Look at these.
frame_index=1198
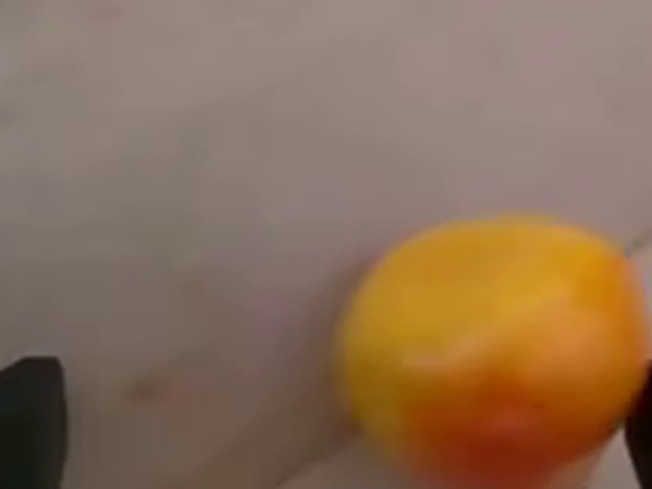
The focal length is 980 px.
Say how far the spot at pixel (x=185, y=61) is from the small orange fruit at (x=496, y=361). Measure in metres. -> 0.052 meters.
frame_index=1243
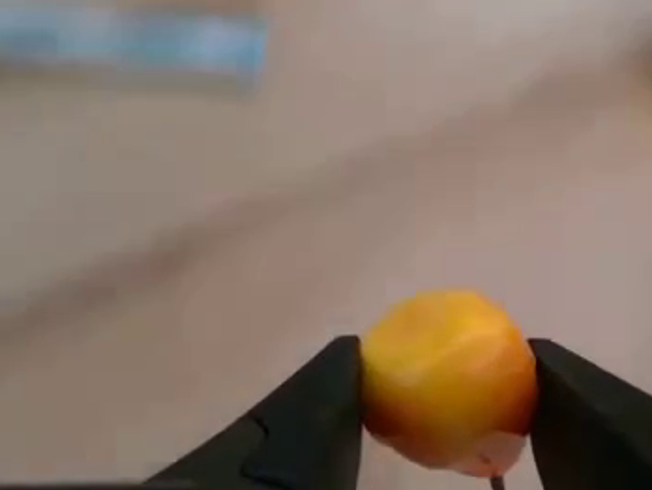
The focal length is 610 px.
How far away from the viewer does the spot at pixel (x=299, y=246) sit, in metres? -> 0.180 meters.
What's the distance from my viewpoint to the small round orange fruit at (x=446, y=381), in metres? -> 0.086 meters.
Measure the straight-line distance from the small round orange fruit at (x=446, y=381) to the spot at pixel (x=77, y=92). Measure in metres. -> 0.156 meters.
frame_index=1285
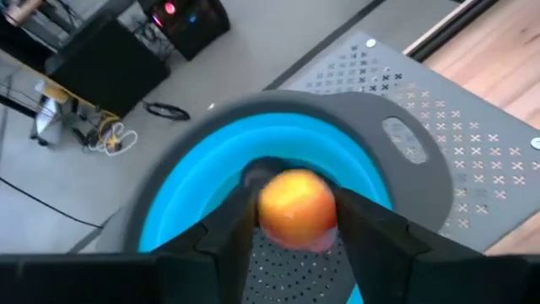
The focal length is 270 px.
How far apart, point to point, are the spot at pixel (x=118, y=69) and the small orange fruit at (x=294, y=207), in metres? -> 2.379 meters.
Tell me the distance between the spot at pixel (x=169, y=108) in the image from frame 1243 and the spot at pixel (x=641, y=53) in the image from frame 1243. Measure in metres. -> 0.199 meters.
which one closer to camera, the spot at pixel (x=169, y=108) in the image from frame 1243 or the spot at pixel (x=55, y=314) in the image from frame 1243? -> The spot at pixel (x=55, y=314) in the image from frame 1243.
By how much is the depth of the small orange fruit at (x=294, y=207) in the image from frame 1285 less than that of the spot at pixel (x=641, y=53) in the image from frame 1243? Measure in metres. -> 0.155 meters.
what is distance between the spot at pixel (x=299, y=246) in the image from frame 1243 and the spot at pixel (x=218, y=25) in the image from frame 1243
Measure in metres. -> 0.090 meters.
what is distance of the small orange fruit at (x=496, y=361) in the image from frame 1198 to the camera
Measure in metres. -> 0.100 meters.
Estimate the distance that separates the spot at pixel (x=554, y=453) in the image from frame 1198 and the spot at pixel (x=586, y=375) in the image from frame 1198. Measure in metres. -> 0.009 meters.
